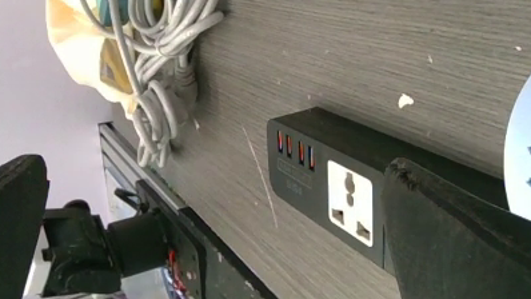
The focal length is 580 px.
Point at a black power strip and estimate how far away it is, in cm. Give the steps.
Position in the image: (332, 156)
Endpoints: (354, 248), (397, 139)
Size in the image = sqrt((397 - 354)**2 + (248 - 139)**2) = 117 px
Physical size ~ 5.6 cm
Depth = focal length * physical size / size in the image = 580 * 5.6 / 117 = 27.8 cm
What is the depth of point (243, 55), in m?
0.418
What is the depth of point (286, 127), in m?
0.317
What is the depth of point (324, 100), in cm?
33.2
